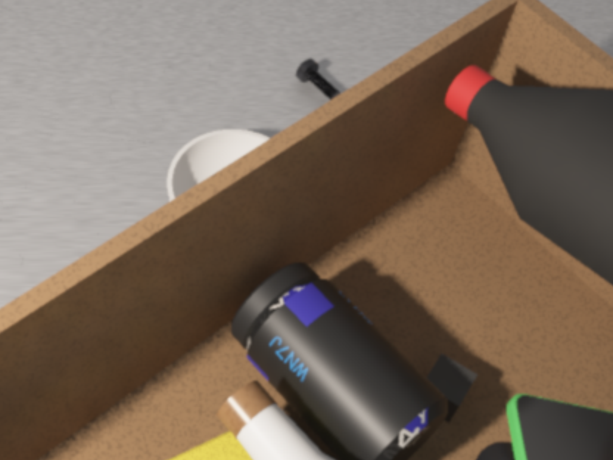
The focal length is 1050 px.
The real-world distance between the spot at (x=565, y=246) and the bolt at pixel (x=313, y=75) is approximately 11.4 inches.
Seen from the camera, the bolt at pixel (x=313, y=75) lies further off than the jar at pixel (x=338, y=372) by about 7.8 inches.
Weighing the spot at (x=227, y=356) against the spot at (x=565, y=246) for camera distance, the nearer is the spot at (x=565, y=246).
Of the pair the spot at (x=366, y=121) and the spot at (x=2, y=364), the one farther out is the spot at (x=366, y=121).
Between the spot at (x=305, y=98) and the spot at (x=131, y=302), the more distant from the lens is the spot at (x=305, y=98).
The image puts the spot at (x=152, y=241) at a depth of 20.5 inches.
